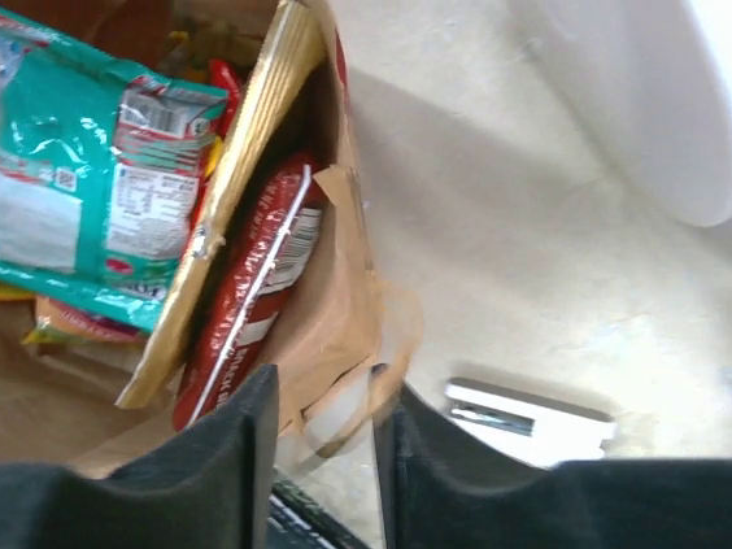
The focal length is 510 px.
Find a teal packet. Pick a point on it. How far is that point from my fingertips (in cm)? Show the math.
Where the fingertips would meet: pixel (323, 372), depth ≈ 15.0 cm
Teal packet: pixel (86, 182), depth ≈ 30.7 cm
Ahead = object depth − fingertip depth = 30.7 − 15.0 = 15.7 cm
Right of the fingertips ≈ -14.6 cm
Down from the fingertips ≈ -9.8 cm
Total distance = √(ahead² + right² + down²) = √(15.7² + (-14.6)² + (-9.8)²) = 23.6 cm
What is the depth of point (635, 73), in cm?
17.0
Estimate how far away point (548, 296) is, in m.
0.337
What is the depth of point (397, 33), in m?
0.372
